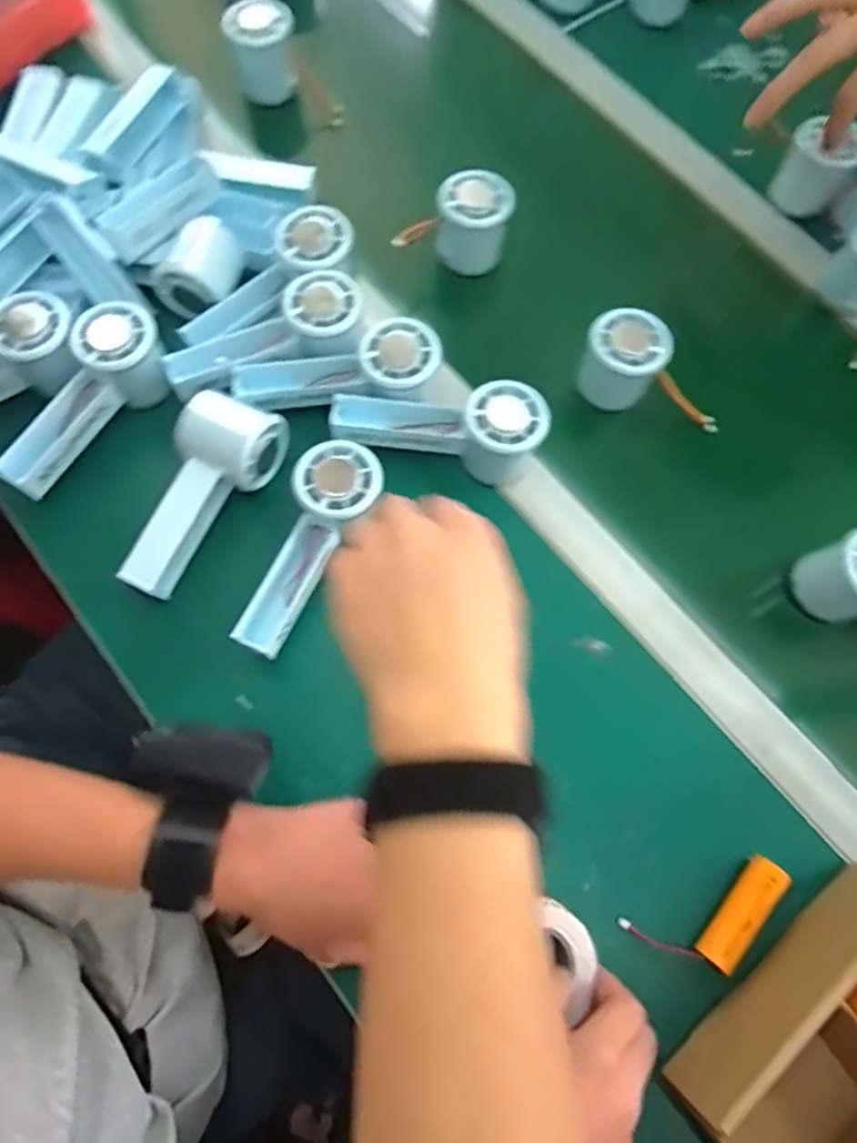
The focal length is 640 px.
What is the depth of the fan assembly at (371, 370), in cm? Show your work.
Endpoints: (235, 370), (443, 356)
Physical size: about 15.6 cm
Size in pixels = sqrt((443 - 235)^2 + (370 - 356)^2) = 208 px
Distance = focal length * physical size / size in pixels = 640 * 15.6 / 208 = 48.0 cm
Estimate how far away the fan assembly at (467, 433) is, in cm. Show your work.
Endpoints: (330, 432), (549, 432)
Physical size: about 16.2 cm
Size in pixels = 549 - 330 = 219 px
Distance = focal length * physical size / size in pixels = 640 * 16.2 / 219 = 47.3 cm
